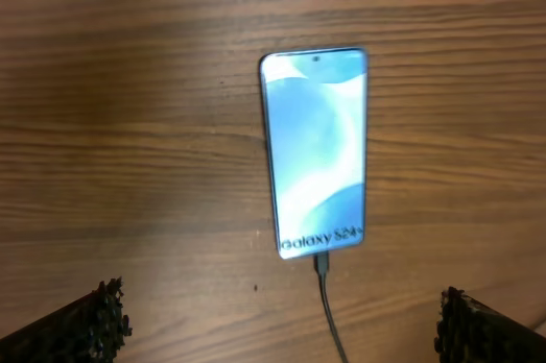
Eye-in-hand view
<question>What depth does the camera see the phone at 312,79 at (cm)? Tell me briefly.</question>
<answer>Roughly 23.2 centimetres from the viewpoint.</answer>
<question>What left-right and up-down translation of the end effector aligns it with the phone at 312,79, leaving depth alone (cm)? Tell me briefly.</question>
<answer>Move the gripper 1.9 centimetres right and 3.7 centimetres up.</answer>
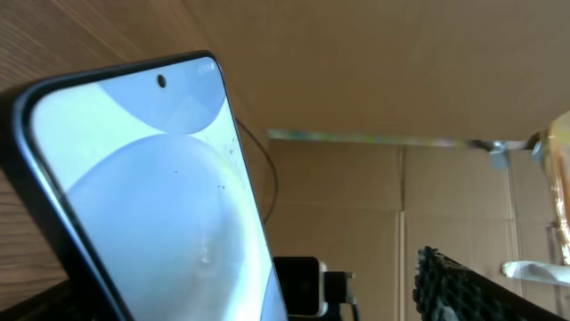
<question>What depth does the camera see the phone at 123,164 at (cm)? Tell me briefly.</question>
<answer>Roughly 6.2 centimetres from the viewpoint.</answer>
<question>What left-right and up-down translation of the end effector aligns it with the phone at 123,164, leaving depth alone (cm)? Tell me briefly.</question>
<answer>Move the gripper 3.4 centimetres left and 4.4 centimetres up.</answer>
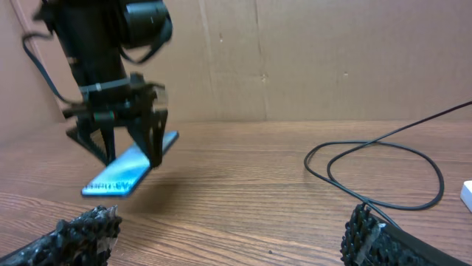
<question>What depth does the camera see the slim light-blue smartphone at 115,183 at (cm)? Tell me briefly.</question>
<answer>Roughly 30.1 centimetres from the viewpoint.</answer>
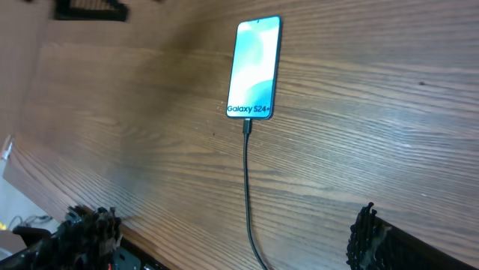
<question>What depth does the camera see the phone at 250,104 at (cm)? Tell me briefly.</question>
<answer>Roughly 36.4 centimetres from the viewpoint.</answer>
